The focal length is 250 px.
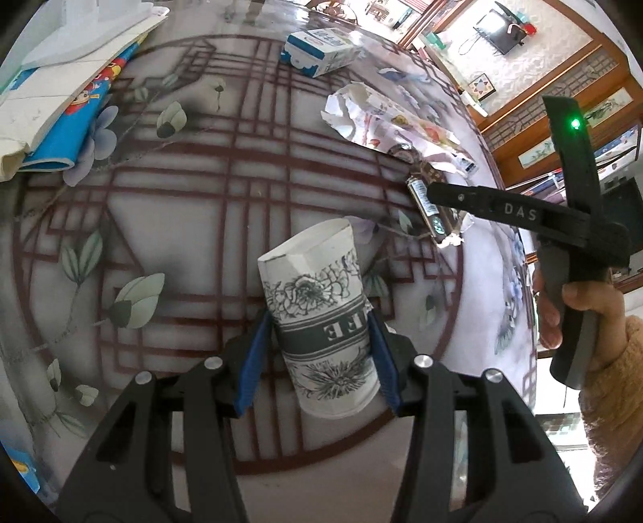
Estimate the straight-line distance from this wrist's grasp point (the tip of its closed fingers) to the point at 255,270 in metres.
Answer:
0.047

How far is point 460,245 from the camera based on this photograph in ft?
0.785

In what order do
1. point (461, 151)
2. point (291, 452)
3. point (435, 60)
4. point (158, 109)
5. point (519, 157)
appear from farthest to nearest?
point (435, 60)
point (519, 157)
point (461, 151)
point (158, 109)
point (291, 452)

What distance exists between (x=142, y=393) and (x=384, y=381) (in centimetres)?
8.5

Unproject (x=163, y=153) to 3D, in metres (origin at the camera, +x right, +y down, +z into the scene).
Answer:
(-0.110, -0.070, 0.139)

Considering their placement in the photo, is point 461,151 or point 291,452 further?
point 461,151

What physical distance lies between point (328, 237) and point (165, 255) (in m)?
0.095

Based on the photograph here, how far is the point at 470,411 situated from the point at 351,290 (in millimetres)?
72

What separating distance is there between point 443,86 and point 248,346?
0.613 m

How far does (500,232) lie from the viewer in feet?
0.989

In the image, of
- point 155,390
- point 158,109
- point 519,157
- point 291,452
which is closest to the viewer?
point 155,390

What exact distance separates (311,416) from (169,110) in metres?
0.246

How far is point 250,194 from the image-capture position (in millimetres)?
158

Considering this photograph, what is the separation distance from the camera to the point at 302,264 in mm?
101

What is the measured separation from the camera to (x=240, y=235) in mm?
147

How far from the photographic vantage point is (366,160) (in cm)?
21.4

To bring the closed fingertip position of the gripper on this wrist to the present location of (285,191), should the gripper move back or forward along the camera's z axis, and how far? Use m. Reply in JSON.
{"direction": "forward", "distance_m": 0.039}

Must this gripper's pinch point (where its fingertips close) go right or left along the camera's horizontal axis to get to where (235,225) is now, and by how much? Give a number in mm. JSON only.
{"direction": "left", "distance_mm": 52}

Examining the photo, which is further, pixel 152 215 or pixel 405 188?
pixel 405 188

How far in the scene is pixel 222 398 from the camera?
0.209 feet

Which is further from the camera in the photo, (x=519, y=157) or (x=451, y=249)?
(x=519, y=157)

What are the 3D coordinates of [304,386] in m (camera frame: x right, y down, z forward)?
(-0.007, 0.062, 0.103)

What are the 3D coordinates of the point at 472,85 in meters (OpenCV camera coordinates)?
(1.782, -1.946, 1.977)

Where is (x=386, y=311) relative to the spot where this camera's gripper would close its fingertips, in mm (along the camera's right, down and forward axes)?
(49, 9, 43)

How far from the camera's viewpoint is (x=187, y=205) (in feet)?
0.452

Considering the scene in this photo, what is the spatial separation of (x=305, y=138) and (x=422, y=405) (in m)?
0.198

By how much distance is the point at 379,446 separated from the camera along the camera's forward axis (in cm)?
13.8
